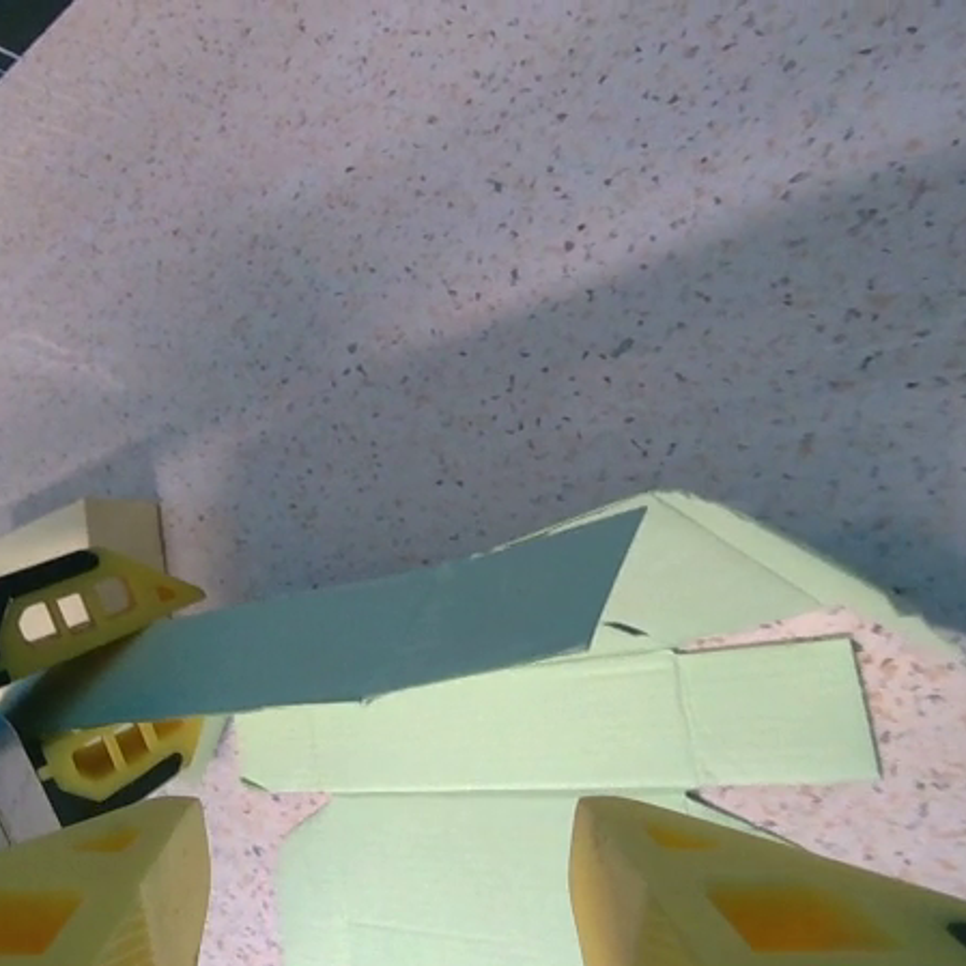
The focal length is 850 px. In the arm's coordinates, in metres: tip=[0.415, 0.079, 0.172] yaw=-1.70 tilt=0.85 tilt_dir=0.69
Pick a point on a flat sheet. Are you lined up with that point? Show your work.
Flat sheet: at (545, 734)
Going straight down, the gripper lands at: (790, 695)
Gap right in the image ≈ -0.072 m
Gap up in the image ≈ -0.016 m
Image right, in the arm's axes = (cos(yaw), sin(yaw)) = (cos(-1.70), sin(-1.70)) = (-0.129, -0.992)
Image up, in the arm's axes = (-sin(yaw), cos(yaw)) = (0.992, -0.129)
Move = gap right × image right + gap up × image up = -0.072 × (-0.129, -0.992) + (-0.016) × (0.992, -0.129) = (-0.007, 0.073) m
New position = tip + move = (0.415, 0.079) + (-0.007, 0.073) = (0.408, 0.152) m
Distance to move = √((-0.007)² + 0.073²) = 0.073 m
Lined up (within 0.02 m)? 0.073 ≥ 0.02, so no
